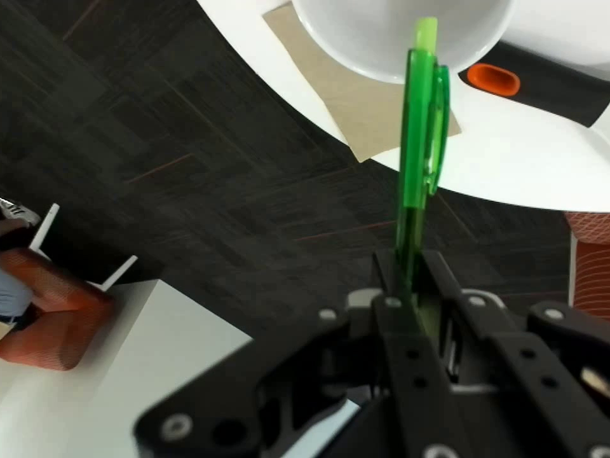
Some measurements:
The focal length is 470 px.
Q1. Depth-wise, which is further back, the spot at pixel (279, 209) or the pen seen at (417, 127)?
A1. the spot at pixel (279, 209)

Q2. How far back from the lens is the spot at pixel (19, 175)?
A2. 3.16 m

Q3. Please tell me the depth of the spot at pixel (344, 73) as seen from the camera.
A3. 0.41 m

